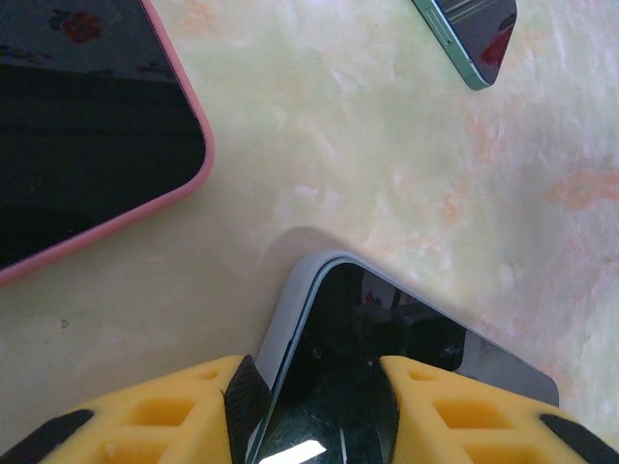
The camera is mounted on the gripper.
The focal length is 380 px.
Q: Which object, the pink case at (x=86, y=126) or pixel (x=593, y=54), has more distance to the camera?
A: pixel (x=593, y=54)
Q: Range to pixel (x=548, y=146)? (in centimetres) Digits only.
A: 23.8
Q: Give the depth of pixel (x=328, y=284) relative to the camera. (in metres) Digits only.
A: 0.106
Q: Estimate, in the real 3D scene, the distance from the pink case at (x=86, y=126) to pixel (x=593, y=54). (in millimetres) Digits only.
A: 380
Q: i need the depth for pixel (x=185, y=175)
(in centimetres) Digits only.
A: 8.7
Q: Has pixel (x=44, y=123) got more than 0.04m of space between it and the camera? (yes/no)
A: Yes.
